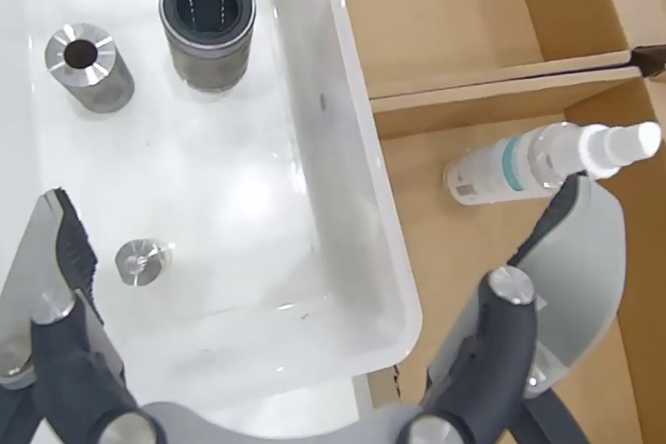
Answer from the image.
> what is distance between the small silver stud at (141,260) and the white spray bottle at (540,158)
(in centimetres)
approximately 21.5 centimetres
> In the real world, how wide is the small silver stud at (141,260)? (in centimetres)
approximately 2.6 centimetres
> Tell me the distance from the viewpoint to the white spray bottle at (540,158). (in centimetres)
approximately 20.8 centimetres
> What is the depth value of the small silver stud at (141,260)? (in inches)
approximately 8.6 inches
